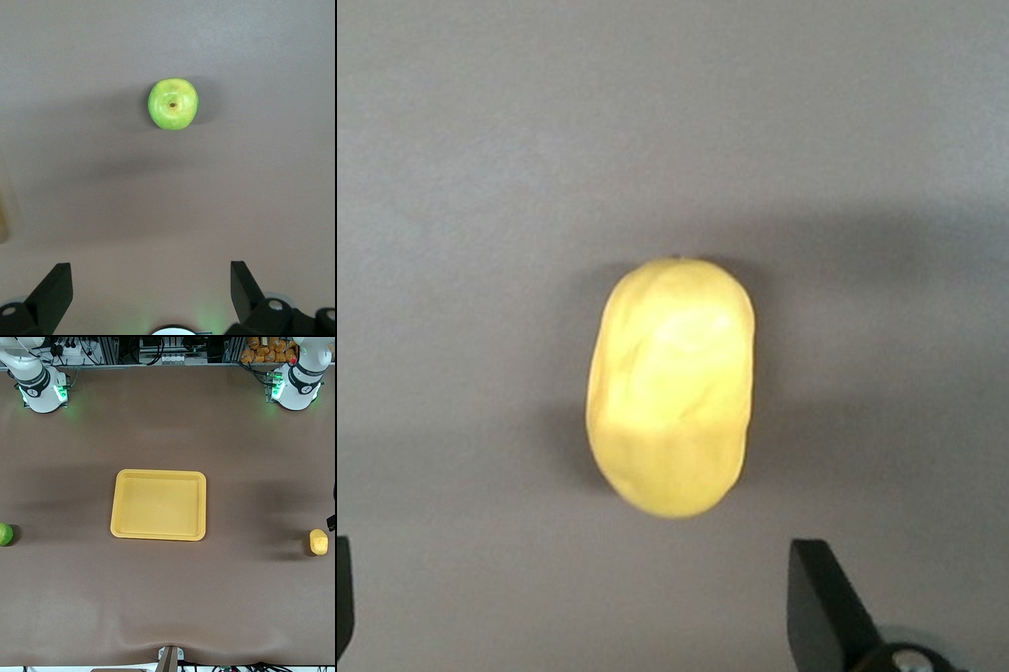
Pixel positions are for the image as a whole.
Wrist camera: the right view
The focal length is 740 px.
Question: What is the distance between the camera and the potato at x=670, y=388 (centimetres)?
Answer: 22.5 centimetres.

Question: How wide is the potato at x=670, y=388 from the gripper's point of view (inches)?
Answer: 2.1 inches.

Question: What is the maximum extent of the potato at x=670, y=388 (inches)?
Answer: 3.3 inches.

